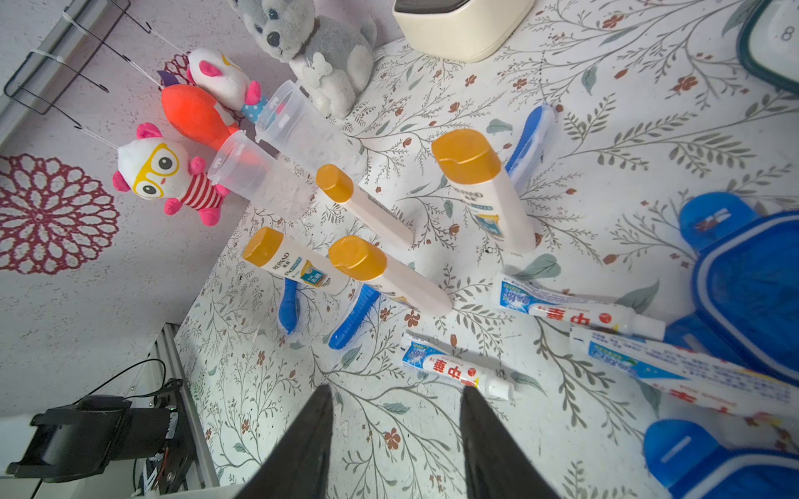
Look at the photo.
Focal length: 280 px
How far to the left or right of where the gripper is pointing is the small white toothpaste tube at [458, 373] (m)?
0.046 metres to the right.
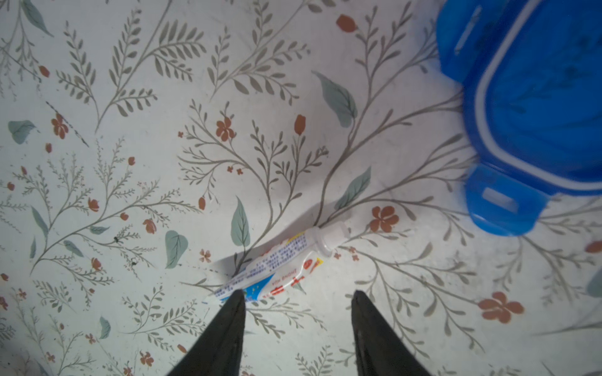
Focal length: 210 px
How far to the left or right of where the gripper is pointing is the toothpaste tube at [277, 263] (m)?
0.014 metres to the left.
